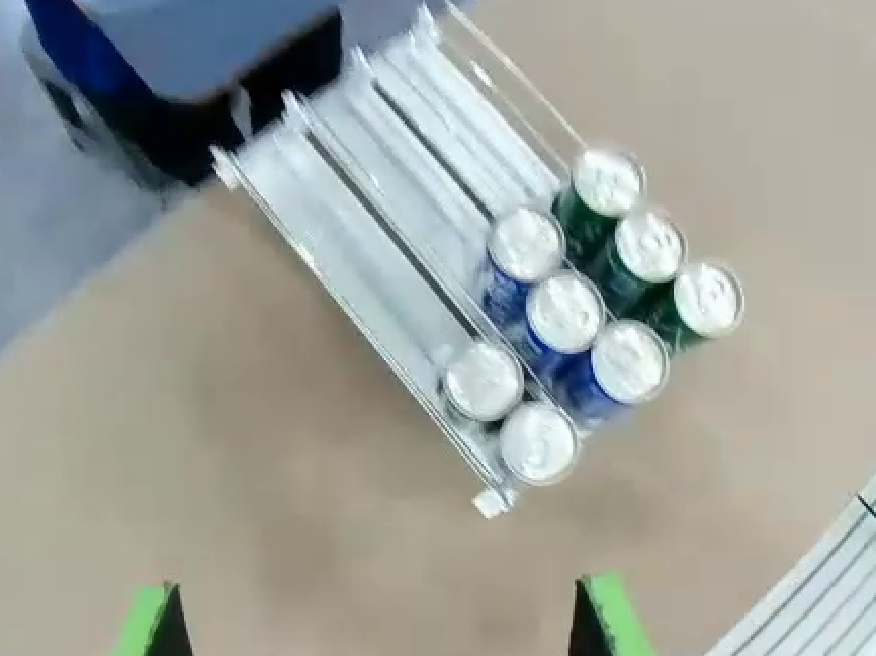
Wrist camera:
Operator: The dark can at column 624, row 371 would end up on which side, left or right, if the picture were turned through 360°?
Robot: right
Operator: Sliding the camera sideways to centre the dark can at column 624, row 371, which way should it move, left or right?
Robot: right
